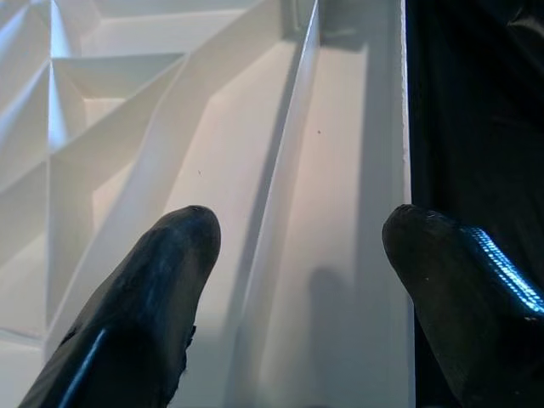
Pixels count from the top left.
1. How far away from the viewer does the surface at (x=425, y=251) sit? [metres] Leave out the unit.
0.081
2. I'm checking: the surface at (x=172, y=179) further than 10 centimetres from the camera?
Yes
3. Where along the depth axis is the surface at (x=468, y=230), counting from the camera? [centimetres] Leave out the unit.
7.2
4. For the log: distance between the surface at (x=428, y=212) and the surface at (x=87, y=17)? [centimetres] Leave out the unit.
28.4
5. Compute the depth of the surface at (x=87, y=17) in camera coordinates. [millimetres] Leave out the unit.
256
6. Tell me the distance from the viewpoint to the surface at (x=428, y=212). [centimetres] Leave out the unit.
8.6
